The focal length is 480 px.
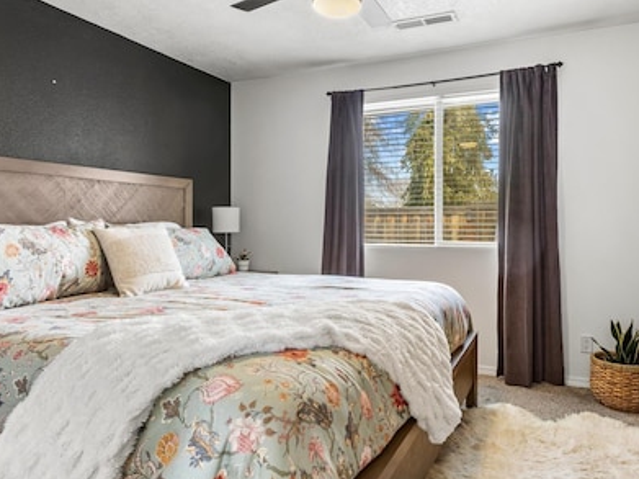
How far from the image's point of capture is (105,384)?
123 centimetres

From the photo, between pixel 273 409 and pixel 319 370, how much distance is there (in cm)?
23

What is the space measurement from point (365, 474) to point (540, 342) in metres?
2.48

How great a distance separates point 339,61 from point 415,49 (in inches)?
25.8

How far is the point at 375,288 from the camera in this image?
2596mm

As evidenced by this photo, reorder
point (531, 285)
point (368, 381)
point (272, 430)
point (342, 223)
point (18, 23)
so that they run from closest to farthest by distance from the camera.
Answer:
1. point (272, 430)
2. point (368, 381)
3. point (18, 23)
4. point (531, 285)
5. point (342, 223)

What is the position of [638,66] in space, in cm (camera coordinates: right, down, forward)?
(212, -115, 315)

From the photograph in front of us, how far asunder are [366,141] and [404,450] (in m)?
2.97

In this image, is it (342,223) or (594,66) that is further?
(342,223)

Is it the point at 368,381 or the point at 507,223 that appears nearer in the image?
the point at 368,381

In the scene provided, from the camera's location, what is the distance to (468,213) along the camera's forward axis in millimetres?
3733

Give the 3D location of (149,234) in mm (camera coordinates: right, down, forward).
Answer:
(-975, -30, 2816)

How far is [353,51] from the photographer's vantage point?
376cm

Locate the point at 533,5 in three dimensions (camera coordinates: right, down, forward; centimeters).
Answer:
(131, -143, 291)

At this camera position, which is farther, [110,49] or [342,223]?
[342,223]

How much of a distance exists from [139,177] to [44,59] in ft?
3.05

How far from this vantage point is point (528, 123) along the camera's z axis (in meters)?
3.37

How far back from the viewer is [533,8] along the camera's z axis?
2951 millimetres

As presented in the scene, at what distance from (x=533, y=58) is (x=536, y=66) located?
0.10m

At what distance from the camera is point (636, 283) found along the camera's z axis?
319 cm

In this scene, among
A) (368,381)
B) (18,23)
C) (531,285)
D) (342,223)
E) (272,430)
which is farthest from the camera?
(342,223)

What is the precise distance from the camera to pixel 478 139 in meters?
3.68

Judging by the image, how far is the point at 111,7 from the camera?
299 centimetres
